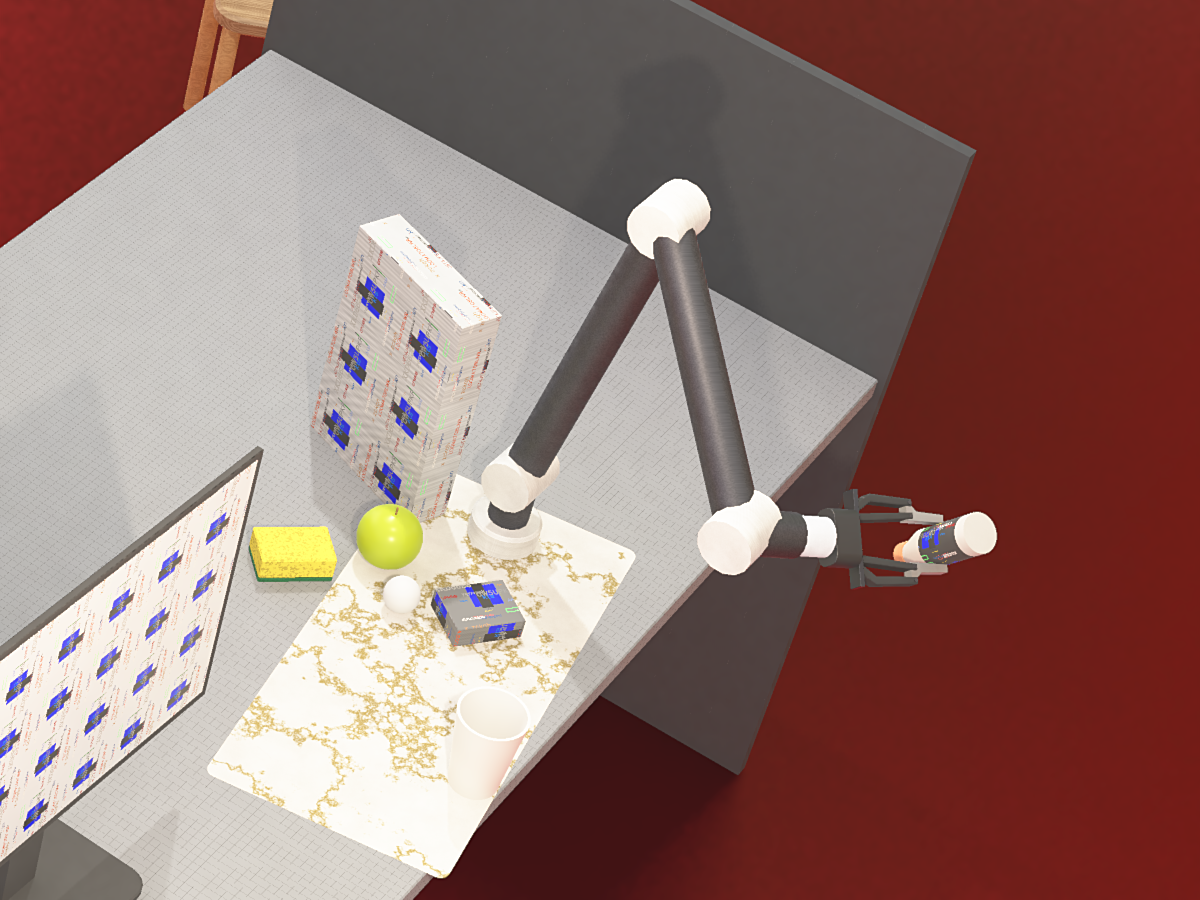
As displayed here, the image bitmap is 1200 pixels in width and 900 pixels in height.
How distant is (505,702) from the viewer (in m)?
4.14

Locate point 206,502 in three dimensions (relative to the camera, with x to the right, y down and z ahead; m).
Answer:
(-0.386, 0.052, 3.745)

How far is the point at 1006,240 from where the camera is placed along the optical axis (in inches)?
254.91

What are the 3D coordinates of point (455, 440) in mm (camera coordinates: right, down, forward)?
(-167, -11, 4399)

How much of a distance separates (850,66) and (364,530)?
2627 mm

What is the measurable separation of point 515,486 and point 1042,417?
1924mm

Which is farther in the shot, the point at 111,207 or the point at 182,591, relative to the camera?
the point at 111,207

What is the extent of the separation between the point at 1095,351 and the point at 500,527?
209.2cm

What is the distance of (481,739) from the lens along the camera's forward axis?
4.07 m

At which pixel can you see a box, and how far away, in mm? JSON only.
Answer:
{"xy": [404, 368], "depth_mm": 4367}

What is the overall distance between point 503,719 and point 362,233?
1.976 ft

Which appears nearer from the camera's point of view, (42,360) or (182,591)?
(182,591)

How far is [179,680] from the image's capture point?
3.94 m

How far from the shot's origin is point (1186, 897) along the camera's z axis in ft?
17.61

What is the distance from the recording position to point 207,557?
3.83 meters

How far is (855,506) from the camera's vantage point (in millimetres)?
4078

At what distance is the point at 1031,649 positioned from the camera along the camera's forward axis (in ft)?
18.67

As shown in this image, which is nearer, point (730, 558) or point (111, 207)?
point (730, 558)
